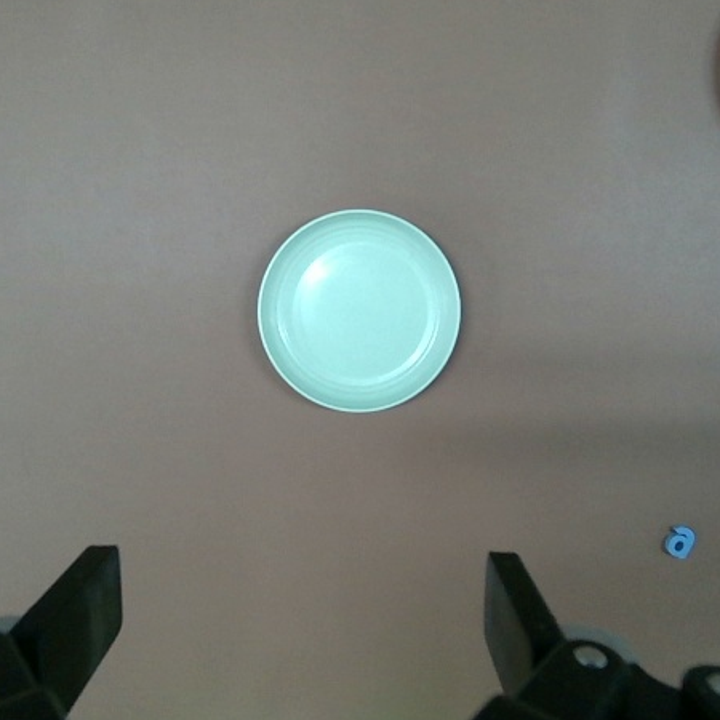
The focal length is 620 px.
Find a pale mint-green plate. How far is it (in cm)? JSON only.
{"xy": [359, 301], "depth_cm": 63.0}
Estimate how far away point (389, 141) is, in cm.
61.8
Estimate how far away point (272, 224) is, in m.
0.629
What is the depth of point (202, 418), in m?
0.654
